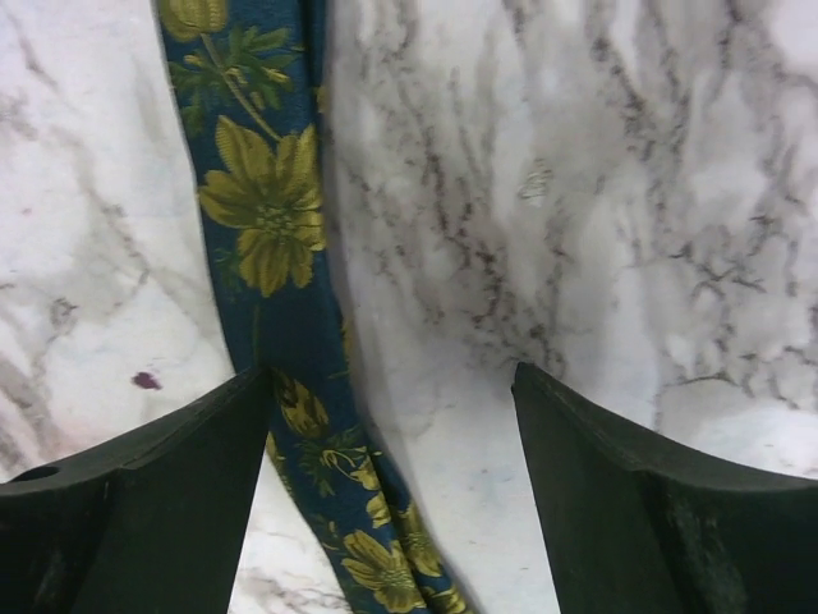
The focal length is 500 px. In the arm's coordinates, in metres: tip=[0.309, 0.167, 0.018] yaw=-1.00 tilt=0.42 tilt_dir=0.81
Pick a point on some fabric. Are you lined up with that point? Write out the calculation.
Fabric: at (246, 60)
Going straight down, the gripper lands at: (394, 364)
Offset right in the image: about -0.030 m
Offset up in the image: about 0.085 m
Image right, in the arm's axes = (cos(yaw), sin(yaw)) = (cos(-1.00), sin(-1.00)) = (0.540, -0.841)
Image up, in the arm's axes = (-sin(yaw), cos(yaw)) = (0.841, 0.540)
Move = offset right * image right + offset up * image up = -0.030 * (0.540, -0.841) + 0.085 * (0.841, 0.540) = (0.055, 0.071) m
New position = tip + move = (0.309, 0.167) + (0.055, 0.071) = (0.364, 0.238) m
Distance to move = sqrt(0.055^2 + 0.071^2) = 0.090 m
Lined up (within 0.02 m)? 0.090 >= 0.02, so no
